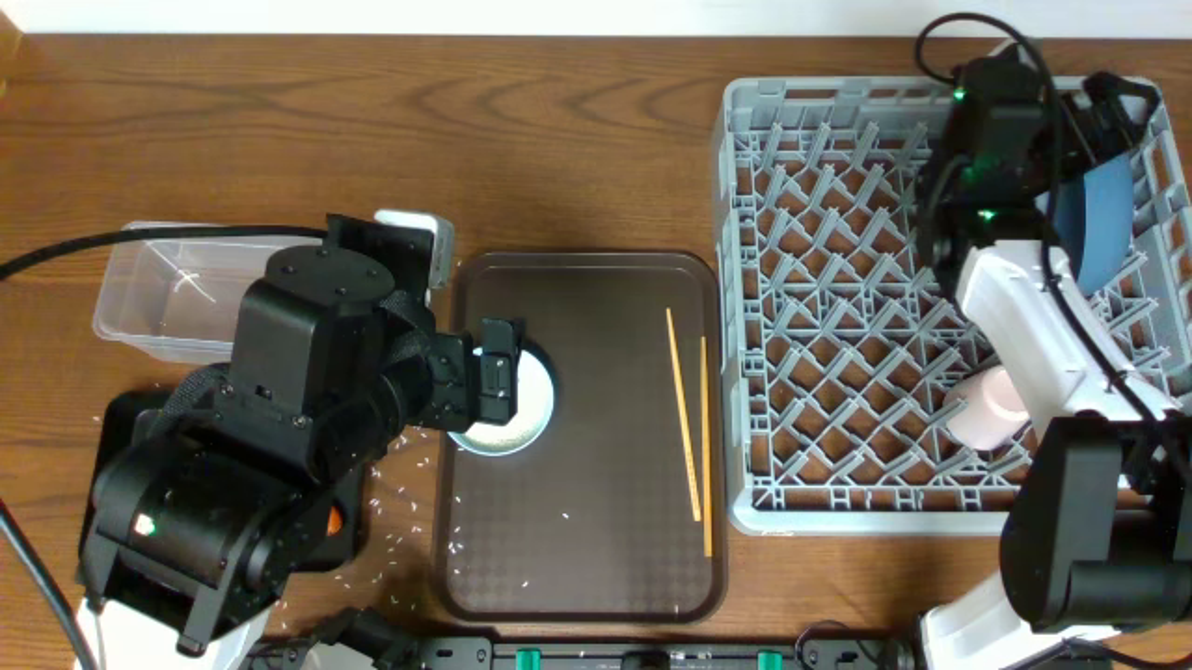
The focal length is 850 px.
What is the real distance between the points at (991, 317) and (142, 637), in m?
0.528
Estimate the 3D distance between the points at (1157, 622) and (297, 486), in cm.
46.2
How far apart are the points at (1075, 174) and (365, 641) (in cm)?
68.9
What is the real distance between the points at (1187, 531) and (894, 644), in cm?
31.2
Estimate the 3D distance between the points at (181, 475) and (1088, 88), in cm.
70.1
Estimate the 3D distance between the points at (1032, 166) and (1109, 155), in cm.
5.9
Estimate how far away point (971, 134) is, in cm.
63.0
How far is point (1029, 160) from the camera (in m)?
0.681
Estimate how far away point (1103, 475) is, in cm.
44.4
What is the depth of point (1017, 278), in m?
0.566
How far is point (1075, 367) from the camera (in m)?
0.496
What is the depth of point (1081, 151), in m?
0.675
